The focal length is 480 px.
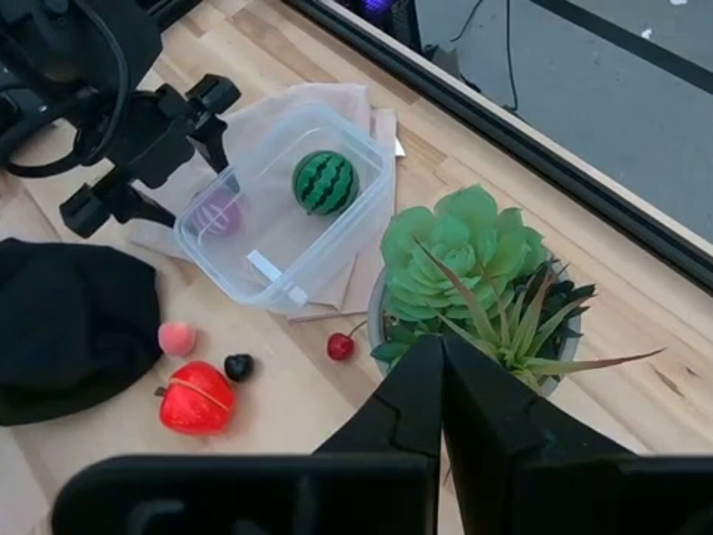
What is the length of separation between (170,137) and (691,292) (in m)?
0.43

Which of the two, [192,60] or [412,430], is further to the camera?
[192,60]

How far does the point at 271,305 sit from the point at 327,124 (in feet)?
0.56

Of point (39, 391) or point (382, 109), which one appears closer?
point (39, 391)

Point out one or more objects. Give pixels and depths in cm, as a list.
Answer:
- little watermelon [323,180]: 43.6 cm
- succulent [470,260]: 27.3 cm

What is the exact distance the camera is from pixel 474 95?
0.49 m

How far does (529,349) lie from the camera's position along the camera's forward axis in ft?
0.78

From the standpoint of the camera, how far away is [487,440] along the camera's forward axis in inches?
2.69

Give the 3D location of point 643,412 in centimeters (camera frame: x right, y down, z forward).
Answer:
(22.2, 11.2, 35.3)

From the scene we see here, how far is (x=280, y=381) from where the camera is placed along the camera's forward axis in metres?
0.43

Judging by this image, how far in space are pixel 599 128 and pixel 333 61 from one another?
107.9cm

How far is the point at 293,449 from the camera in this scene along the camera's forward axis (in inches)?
15.95

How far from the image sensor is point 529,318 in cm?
23.6

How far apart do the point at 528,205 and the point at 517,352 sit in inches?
9.58

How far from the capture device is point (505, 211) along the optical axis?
0.28 meters

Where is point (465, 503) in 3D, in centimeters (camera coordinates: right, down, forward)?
(1.9, 4.1, 8.2)

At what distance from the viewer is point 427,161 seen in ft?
1.60

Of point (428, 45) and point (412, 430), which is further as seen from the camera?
point (428, 45)
